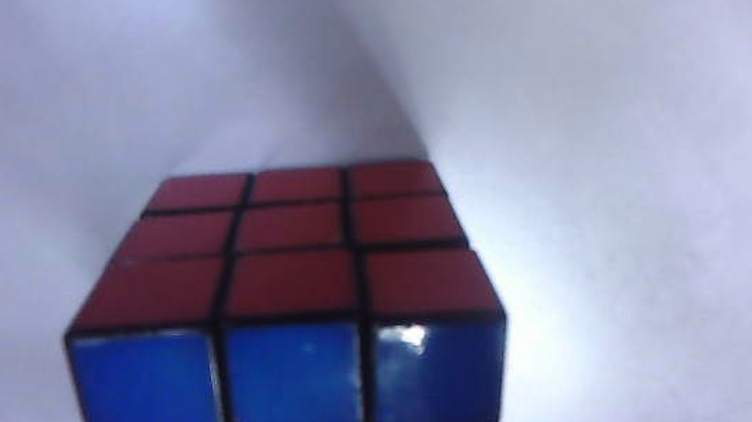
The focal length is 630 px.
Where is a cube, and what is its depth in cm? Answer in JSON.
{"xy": [292, 340], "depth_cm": 8.4}
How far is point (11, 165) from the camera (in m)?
0.129
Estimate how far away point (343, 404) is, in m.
0.089
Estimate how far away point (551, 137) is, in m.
0.136
